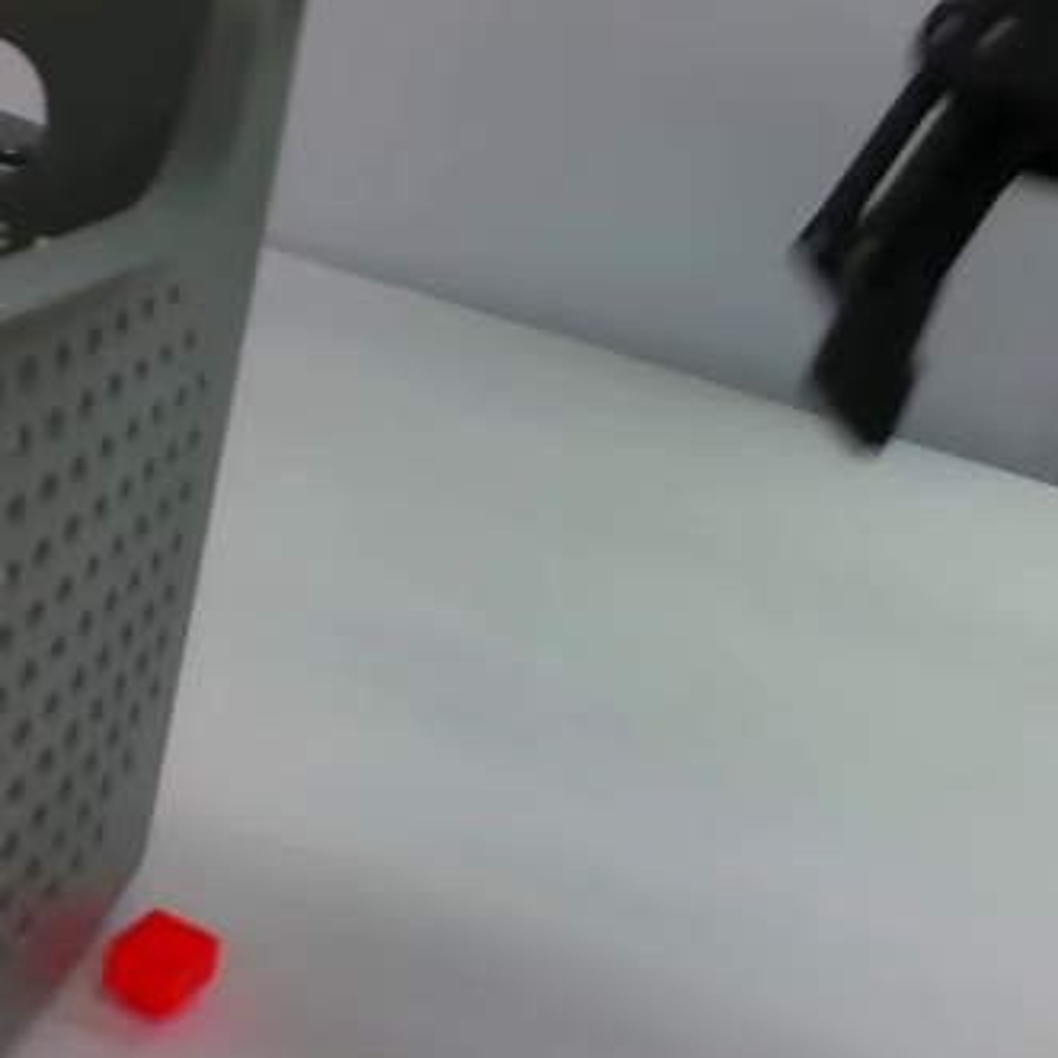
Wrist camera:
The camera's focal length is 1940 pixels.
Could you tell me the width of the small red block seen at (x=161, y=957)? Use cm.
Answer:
Roughly 1.9 cm.
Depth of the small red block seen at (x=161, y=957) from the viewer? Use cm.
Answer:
Estimated at 36.9 cm.
